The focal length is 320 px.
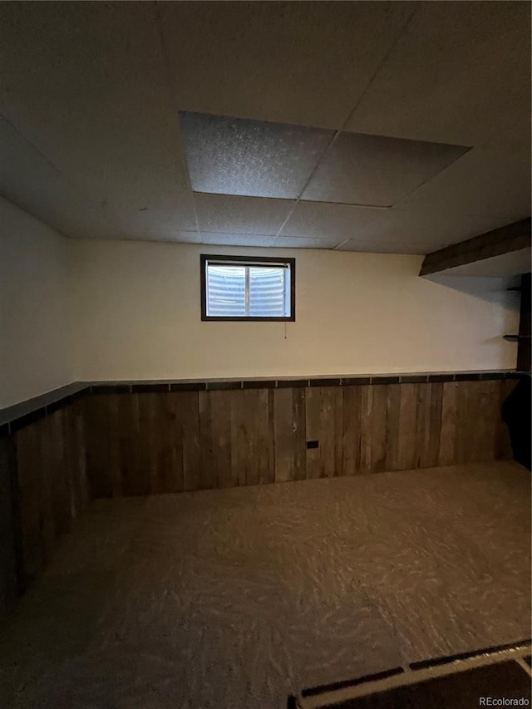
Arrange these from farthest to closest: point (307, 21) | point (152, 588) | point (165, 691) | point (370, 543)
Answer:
point (370, 543), point (152, 588), point (165, 691), point (307, 21)

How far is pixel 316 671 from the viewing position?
1344mm

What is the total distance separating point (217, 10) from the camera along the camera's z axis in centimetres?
81

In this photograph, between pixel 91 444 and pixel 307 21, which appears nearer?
pixel 307 21

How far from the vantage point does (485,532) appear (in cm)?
231

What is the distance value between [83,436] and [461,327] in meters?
3.96

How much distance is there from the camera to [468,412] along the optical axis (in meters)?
3.48

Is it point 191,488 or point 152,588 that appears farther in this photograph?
point 191,488

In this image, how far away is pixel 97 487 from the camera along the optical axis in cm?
279

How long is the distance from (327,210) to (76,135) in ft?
4.89

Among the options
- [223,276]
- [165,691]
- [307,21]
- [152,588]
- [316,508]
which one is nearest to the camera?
[307,21]

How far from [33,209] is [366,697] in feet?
10.3

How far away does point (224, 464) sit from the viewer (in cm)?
299

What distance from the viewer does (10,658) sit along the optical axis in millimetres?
1391

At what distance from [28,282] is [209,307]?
142cm

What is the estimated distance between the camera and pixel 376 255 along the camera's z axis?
335cm

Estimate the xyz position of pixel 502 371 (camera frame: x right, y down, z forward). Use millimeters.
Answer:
(2651, 186, 3566)

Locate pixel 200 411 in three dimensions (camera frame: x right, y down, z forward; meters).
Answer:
(-0.60, 0.53, 2.94)

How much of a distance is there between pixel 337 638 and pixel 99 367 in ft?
8.65

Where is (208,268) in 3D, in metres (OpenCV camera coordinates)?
(-0.56, -0.83, 3.10)

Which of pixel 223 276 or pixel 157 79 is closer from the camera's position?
pixel 157 79

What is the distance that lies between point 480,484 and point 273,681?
2.68 m

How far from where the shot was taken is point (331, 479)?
3.17 m
